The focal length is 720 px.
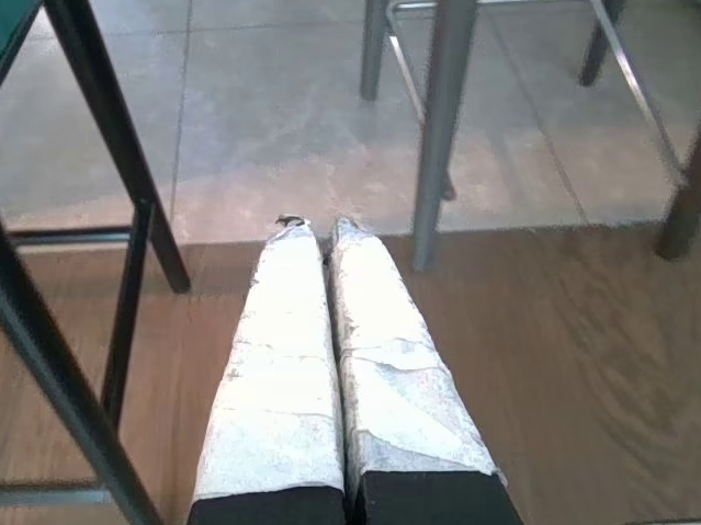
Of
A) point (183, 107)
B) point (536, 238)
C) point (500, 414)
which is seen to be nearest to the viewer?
point (500, 414)

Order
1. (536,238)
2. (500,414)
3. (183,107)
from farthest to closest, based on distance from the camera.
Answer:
(183,107), (536,238), (500,414)

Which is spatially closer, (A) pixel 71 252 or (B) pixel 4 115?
(A) pixel 71 252

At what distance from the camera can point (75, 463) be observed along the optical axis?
2.632 feet

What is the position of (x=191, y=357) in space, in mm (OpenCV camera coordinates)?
(-207, 125, 912)

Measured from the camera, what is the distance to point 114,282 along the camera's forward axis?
3.246 feet

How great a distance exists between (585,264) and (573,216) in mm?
100

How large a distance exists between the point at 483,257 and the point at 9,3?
31.12 inches

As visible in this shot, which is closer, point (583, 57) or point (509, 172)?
point (509, 172)

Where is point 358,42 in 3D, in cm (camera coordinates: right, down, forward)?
(1.3, -43.6, 143.7)

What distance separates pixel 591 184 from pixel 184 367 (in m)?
0.693

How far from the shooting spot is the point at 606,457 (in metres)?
0.850

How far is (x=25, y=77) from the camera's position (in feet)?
4.357

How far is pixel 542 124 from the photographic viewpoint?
1.272m

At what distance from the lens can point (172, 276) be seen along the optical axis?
37.33 inches

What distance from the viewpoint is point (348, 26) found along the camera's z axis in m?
1.481

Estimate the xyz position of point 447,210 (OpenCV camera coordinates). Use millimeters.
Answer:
(145, -78, 1120)

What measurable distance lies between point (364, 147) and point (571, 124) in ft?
1.169

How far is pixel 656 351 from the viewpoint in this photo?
0.955m

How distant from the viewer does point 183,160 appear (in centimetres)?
117.8

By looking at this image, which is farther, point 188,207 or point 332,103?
point 332,103

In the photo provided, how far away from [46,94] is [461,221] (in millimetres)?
799

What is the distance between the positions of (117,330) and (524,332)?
1.756 ft
